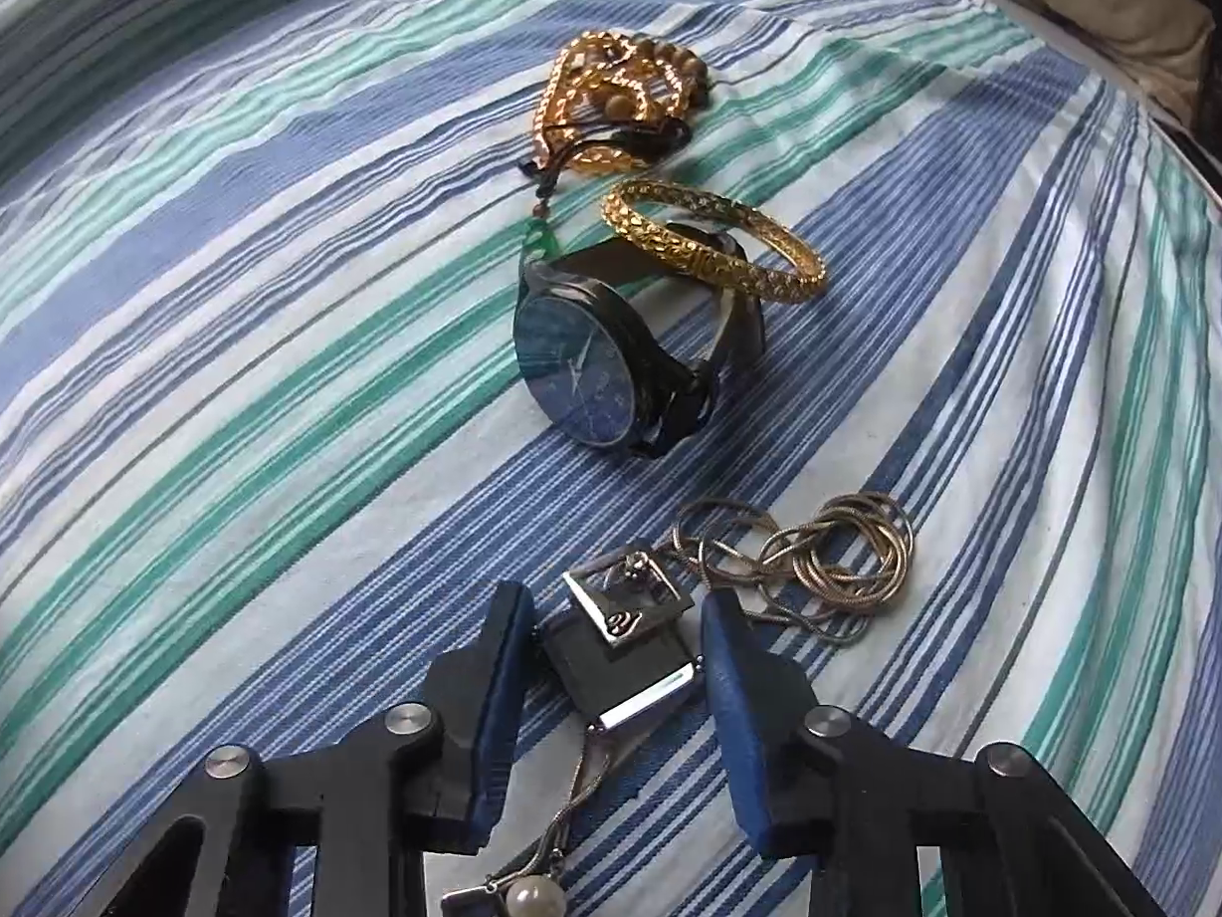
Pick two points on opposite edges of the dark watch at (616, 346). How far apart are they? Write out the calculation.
True size ≈ 4.7 cm
Endpoints: (517, 303), (716, 390)
Size in pixels = √((716 − 517)² + (390 − 303)²) = 217 px
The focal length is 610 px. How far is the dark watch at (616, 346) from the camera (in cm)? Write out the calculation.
Depth = focal length × true size ÷ size in pixels = 610 × 4.7 ÷ 217 = 13.2 cm
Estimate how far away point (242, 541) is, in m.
0.128
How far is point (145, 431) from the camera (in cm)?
14.1
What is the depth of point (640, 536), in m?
0.135
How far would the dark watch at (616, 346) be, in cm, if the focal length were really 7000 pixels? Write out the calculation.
Depth = focal length × true size ÷ size in pixels = 7000 × 4.7 ÷ 217 = 151.6 cm
